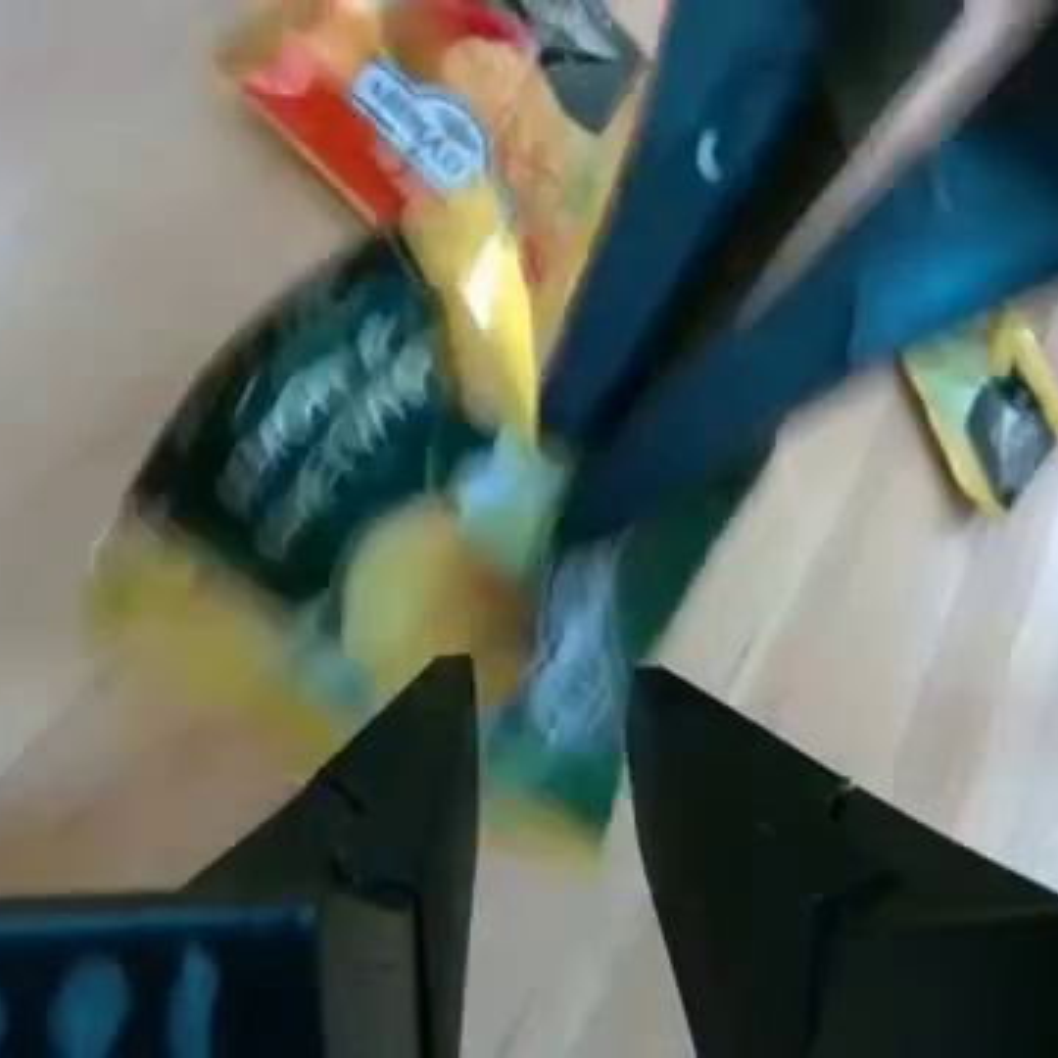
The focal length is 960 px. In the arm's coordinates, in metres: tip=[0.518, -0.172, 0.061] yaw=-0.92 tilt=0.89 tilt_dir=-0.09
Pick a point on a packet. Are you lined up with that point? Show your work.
Packet: pixel (553, 692)
Spot straight below the gripper: (566, 703)
Error right in the picture ≈ -0.002 m
Error up in the picture ≈ 0.001 m
Picture right, in the arm's axes = (cos(yaw), sin(yaw)) = (cos(-0.92), sin(-0.92)) = (0.606, -0.796)
Picture up, in the arm's axes = (-sin(yaw), cos(yaw)) = (0.796, 0.606)
Move = error right × picture right + error up × picture up = -0.002 × (0.606, -0.796) + 0.001 × (0.796, 0.606) = (0.000, 0.002) m
New position = tip + move = (0.518, -0.172) + (0.000, 0.002) = (0.518, -0.170) m
Distance to move = √(0.000² + 0.002²) = 0.002 m
Lined up (within 0.02 m)? 0.002 < 0.02, so yes
